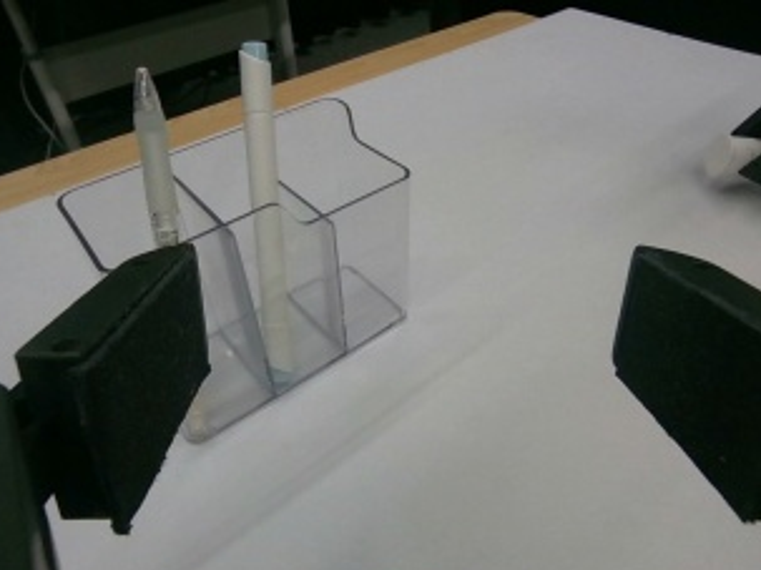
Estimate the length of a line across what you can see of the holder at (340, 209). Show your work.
Real span: about 12.3 cm
Edge pixels: (287, 111), (299, 379)
Span in pixels = sqrt((299 - 287)^2 + (379 - 111)^2) = 268 px
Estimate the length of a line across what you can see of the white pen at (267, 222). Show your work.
Real span: about 14.6 cm
Edge pixels: (252, 43), (281, 383)
Span in pixels = sqrt((281 - 252)^2 + (383 - 43)^2) = 341 px
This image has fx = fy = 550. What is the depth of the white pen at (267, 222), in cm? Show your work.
Depth = focal length * real span / span in pixels = 550 * 14.6 / 341 = 23.5 cm
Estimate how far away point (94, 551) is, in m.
0.21
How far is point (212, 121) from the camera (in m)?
0.52
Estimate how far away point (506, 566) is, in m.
0.20
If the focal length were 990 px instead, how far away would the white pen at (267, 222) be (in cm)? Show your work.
Depth = focal length * real span / span in pixels = 990 * 14.6 / 341 = 42.4 cm
